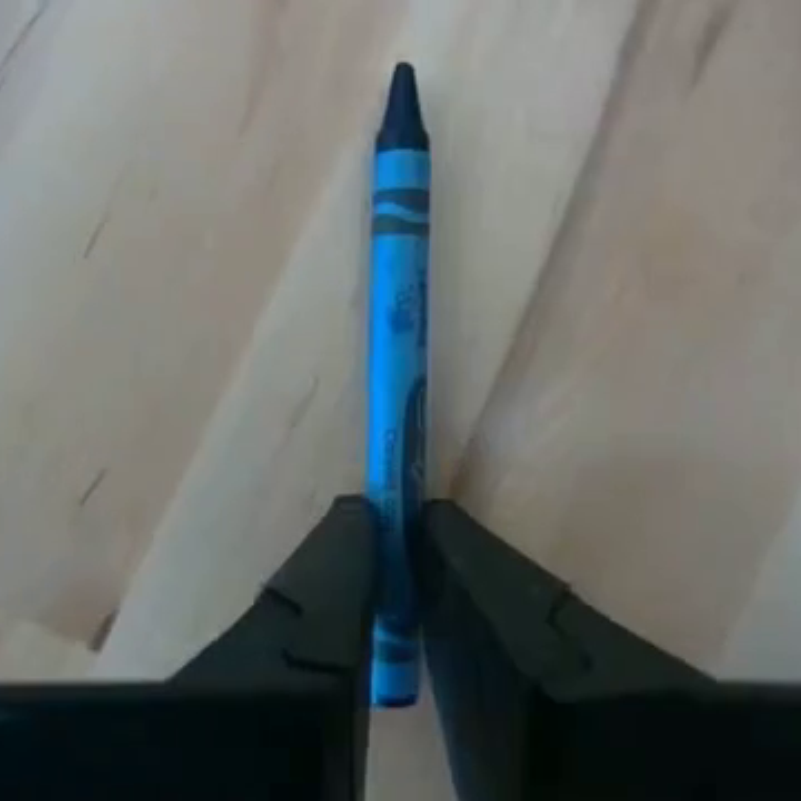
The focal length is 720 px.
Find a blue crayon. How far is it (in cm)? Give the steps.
Pixel: (401, 145)
Edges: (391, 706), (403, 65)
Apparent size = √((403 - 391)² + (706 - 65)²) = 641 px
Real size ≈ 7.8 cm
Distance from the camera = focal length × real size / apparent size = 720 × 7.8 / 641 = 8.8 cm
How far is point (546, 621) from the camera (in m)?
0.07
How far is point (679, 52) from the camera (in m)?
0.09
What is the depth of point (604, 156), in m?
0.09
